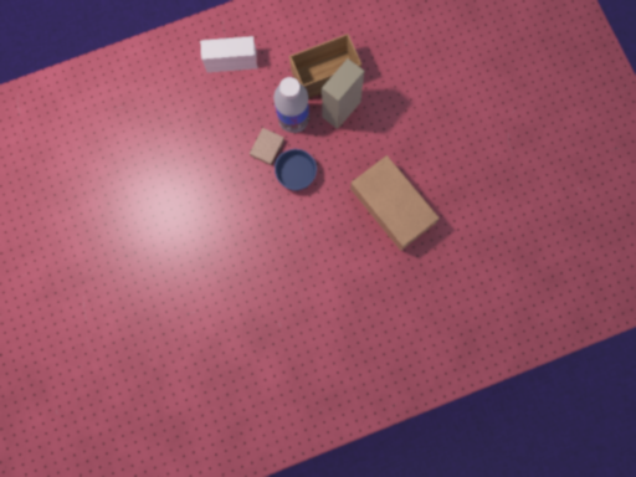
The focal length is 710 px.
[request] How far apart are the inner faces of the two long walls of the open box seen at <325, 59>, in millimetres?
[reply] 55
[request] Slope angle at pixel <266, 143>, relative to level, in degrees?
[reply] 0
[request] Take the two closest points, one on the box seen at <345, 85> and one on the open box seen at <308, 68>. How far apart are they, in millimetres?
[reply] 11
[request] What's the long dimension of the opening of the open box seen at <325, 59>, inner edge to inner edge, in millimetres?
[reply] 102
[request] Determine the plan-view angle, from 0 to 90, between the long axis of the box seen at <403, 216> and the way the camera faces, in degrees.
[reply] 34
